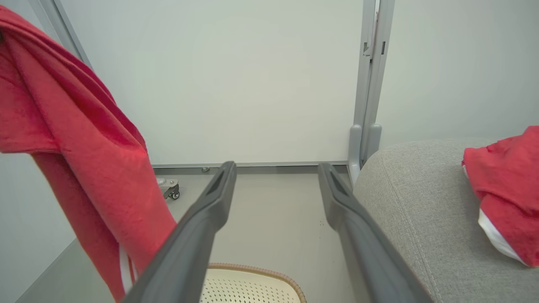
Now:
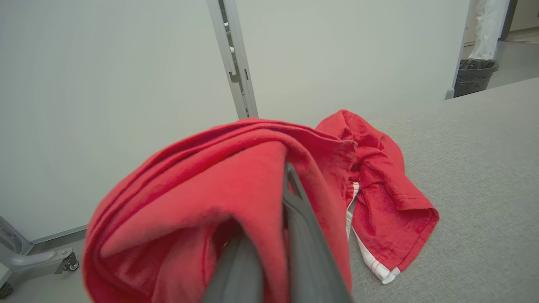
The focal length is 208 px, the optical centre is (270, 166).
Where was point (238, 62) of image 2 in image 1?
[378, 32]
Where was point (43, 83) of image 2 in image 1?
[185, 30]
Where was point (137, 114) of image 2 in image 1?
[258, 74]
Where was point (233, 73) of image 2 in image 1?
[368, 44]
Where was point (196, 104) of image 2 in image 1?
[317, 73]
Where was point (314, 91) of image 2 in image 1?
[460, 81]
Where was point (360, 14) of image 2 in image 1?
out of view
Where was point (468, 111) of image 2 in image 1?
out of view
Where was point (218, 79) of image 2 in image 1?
[350, 49]
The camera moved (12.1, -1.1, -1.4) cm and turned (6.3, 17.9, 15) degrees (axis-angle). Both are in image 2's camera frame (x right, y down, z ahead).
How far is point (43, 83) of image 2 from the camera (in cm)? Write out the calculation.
In image 1: (185, 30)
Lens distortion: too large to triangulate
Depth: about 57.6 cm
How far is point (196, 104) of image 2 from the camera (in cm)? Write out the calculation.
In image 1: (317, 73)
Lens distortion: small
Corrected for the turn = (317, 73) rotated by (-6.3, -17.9, -15) degrees = (230, 99)
Parallax in x = 230 - 196 = 34 px
Pixels from centre = 230 - 270 = -40 px
Depth = (focal length * move right - pixels from centre * move ahead) / parallax = (208 * 12.1 - (-40) * (-1.4)) / 34 = (2516.8 - 56) / 34 = 2460.8 / 34 = 72.4 cm
